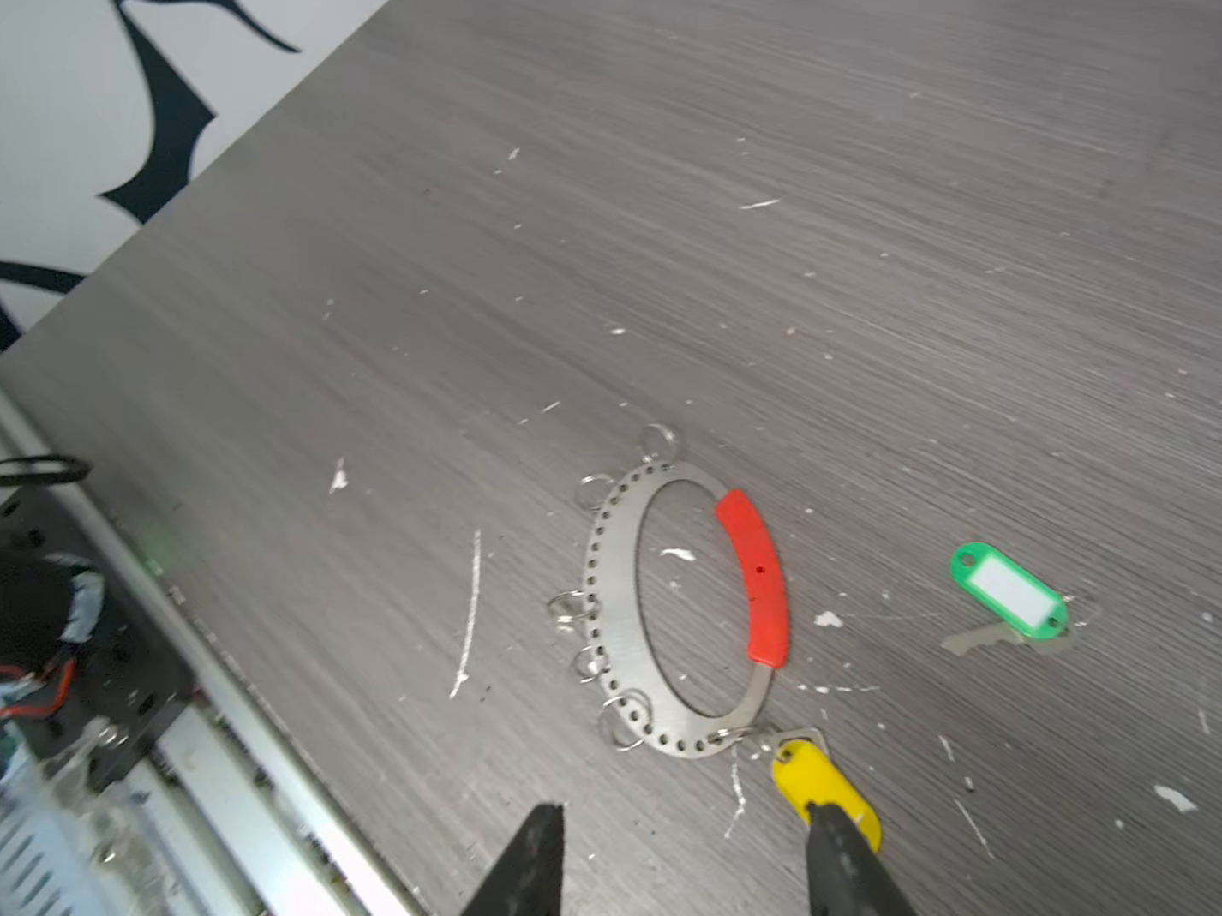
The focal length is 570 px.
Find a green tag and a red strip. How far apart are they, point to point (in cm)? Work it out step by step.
Green tag: at (1008, 591), depth ≈ 24.4 cm
Red strip: at (753, 574), depth ≈ 26.7 cm
Gap in the image plane ≈ 10.6 cm
Depth gap = 26.7 − 24.4 = 2.3 cm
Distance = √(gap in the image plane² + depth gap²) = √(10.6² + 2.3²) = 10.8 cm
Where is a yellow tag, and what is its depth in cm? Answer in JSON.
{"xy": [810, 776], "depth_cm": 23.1}
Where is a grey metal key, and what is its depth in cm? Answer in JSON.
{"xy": [978, 638], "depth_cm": 24.2}
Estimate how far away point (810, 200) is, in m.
0.35
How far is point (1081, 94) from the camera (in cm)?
34.6
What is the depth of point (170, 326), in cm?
40.5
